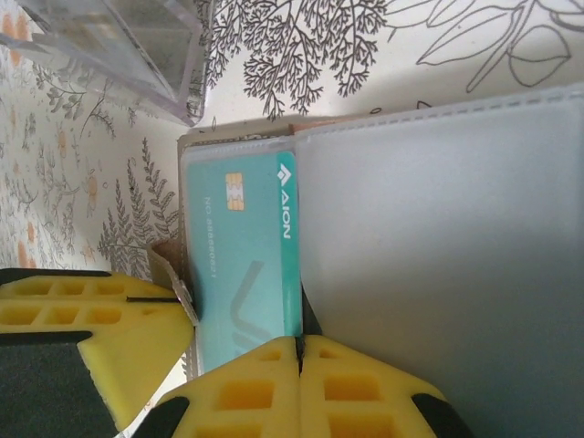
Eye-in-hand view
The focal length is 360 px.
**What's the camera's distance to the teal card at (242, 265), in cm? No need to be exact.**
Approximately 11 cm.

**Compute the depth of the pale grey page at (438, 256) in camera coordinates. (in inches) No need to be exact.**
Estimated at 3 in.

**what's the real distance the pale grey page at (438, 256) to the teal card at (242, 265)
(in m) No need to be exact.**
Close to 0.06 m.

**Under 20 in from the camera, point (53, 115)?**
Yes.

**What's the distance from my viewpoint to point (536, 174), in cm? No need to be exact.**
The camera is 6 cm from point (536, 174).

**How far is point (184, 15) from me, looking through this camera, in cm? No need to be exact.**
Estimated at 12 cm.

